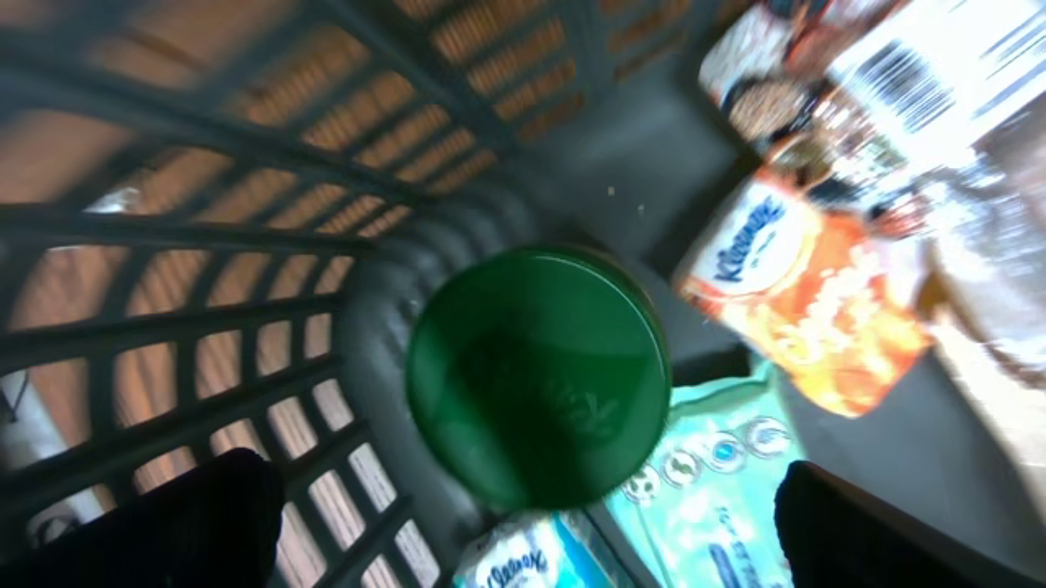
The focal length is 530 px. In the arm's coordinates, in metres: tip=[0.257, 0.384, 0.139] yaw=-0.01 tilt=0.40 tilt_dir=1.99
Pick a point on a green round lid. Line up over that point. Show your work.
Green round lid: at (540, 381)
Spot straight below the gripper: (545, 423)
Gap right in the image ≈ -0.001 m
Gap up in the image ≈ 0.010 m
Image right, in the arm's axes = (cos(yaw), sin(yaw)) = (cos(-0.01), sin(-0.01)) = (1.000, -0.010)
Image up, in the arm's axes = (-sin(yaw), cos(yaw)) = (0.010, 1.000)
Move = gap right × image right + gap up × image up = -0.001 × (1.000, -0.010) + 0.010 × (0.010, 1.000) = (-0.001, 0.010) m
Goal = tip + move = (0.257, 0.384) + (-0.001, 0.010) = (0.256, 0.394) m
Distance to move = √((-0.001)² + 0.010²) = 0.010 m
Lined up before the move (within 0.02 m)? 0.010 < 0.02, so yes
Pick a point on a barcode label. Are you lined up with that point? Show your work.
Barcode label: at (894, 74)
Spot straight below the gripper: (545, 423)
Gap right in the image ≈ 0.087 m
Gap up in the image ≈ 0.089 m
Image right, in the arm's axes = (cos(yaw), sin(yaw)) = (cos(-0.01), sin(-0.01)) = (1.000, -0.010)
Image up, in the arm's axes = (-sin(yaw), cos(yaw)) = (0.010, 1.000)
Move = gap right × image right + gap up × image up = 0.087 × (1.000, -0.010) + 0.089 × (0.010, 1.000) = (0.088, 0.088) m
Goal = tip + move = (0.257, 0.384) + (0.088, 0.088) = (0.345, 0.472) m
Distance to move = √(0.088² + 0.088²) = 0.124 m
Lined up (within 0.02 m)? 0.124 ≥ 0.02, so no
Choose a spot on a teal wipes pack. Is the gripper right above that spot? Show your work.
Teal wipes pack: at (692, 508)
Spot straight below the gripper: (545, 423)
Gap right in the image ≈ 0.044 m
Gap up in the image ≈ -0.049 m
Image right, in the arm's axes = (cos(yaw), sin(yaw)) = (cos(-0.01), sin(-0.01)) = (1.000, -0.010)
Image up, in the arm's axes = (-sin(yaw), cos(yaw)) = (0.010, 1.000)
Move = gap right × image right + gap up × image up = 0.044 × (1.000, -0.010) + (-0.049) × (0.010, 1.000) = (0.044, -0.049) m
Goal = tip + move = (0.257, 0.384) + (0.044, -0.049) = (0.301, 0.335) m
Distance to move = √(0.044² + (-0.049)²) = 0.066 m
Lined up (within 0.02 m)? 0.066 ≥ 0.02, so no
